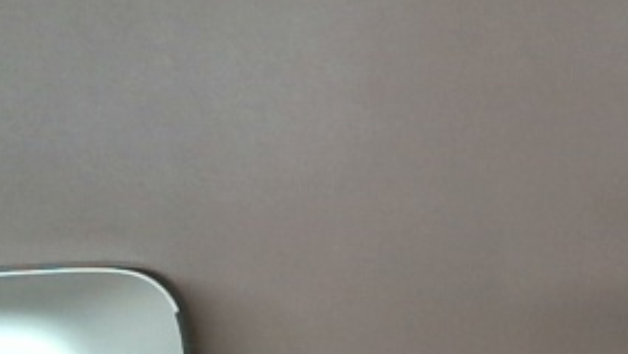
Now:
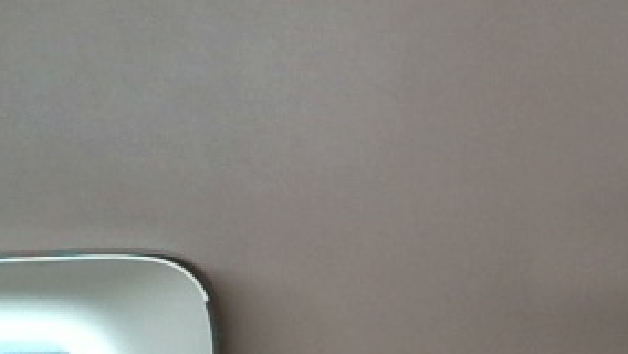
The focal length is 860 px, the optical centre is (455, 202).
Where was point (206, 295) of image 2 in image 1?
[176, 306]
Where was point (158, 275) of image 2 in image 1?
[126, 287]
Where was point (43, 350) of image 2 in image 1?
out of view
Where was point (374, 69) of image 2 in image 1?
[340, 76]
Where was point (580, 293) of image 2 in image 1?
[551, 295]
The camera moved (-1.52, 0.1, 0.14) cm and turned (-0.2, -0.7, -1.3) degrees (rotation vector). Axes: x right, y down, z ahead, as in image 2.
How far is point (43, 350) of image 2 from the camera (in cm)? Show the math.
Match in image 1: out of view, so can't triangulate
Depth by eye ≈ 47.7 cm
